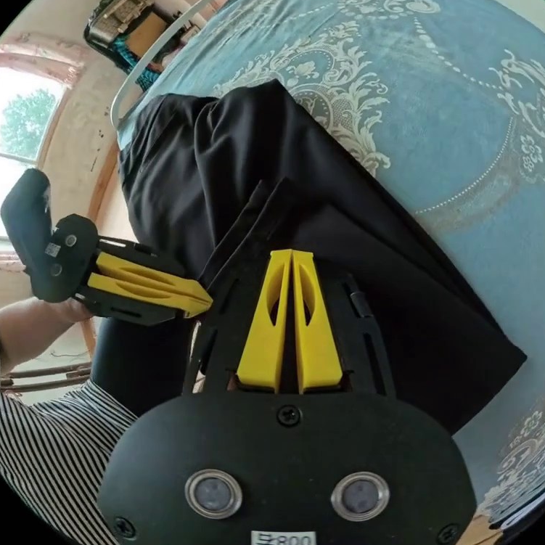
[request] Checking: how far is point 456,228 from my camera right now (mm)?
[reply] approx. 160 mm
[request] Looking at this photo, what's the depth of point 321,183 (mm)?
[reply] approx. 209 mm
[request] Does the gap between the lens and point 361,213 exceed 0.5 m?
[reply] no
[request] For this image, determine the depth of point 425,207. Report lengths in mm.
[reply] approx. 177 mm
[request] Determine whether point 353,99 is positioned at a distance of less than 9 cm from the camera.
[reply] no
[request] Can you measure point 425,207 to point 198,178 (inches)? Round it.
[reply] approx. 13 in
